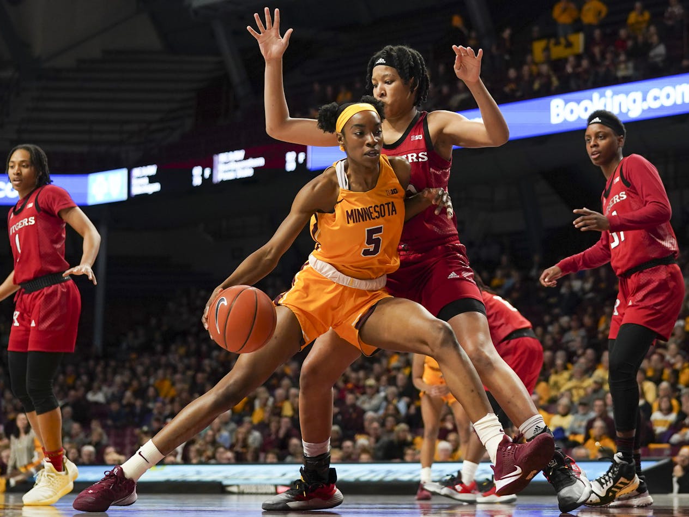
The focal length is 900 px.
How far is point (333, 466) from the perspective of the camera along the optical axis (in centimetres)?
959

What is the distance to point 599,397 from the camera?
1138 cm

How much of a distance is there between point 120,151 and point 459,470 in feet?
51.5

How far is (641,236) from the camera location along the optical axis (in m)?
5.28

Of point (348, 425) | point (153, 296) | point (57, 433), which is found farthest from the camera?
point (153, 296)

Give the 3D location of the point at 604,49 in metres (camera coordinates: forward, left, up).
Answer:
(15.94, -4.61, 3.71)

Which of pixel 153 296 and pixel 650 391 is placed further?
pixel 153 296

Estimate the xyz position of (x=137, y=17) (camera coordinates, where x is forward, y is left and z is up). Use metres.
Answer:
(26.56, 6.15, 7.15)

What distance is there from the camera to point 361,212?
4.36 m

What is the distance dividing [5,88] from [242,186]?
9.44 meters

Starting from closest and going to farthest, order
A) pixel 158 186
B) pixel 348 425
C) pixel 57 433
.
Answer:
1. pixel 57 433
2. pixel 348 425
3. pixel 158 186

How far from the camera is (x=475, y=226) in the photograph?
2031 cm

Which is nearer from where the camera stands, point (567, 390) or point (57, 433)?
point (57, 433)

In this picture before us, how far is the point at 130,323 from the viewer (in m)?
23.9

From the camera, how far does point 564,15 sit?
1779 cm

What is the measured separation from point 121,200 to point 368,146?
53.7ft

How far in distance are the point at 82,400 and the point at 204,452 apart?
5316 mm

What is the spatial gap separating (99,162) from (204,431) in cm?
919

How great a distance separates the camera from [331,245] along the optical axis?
4429 mm

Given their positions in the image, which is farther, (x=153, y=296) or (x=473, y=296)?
(x=153, y=296)

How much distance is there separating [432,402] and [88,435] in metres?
10.7

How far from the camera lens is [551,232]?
63.6ft

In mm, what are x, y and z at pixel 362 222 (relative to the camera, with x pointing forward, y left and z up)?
(4360, -89, 173)
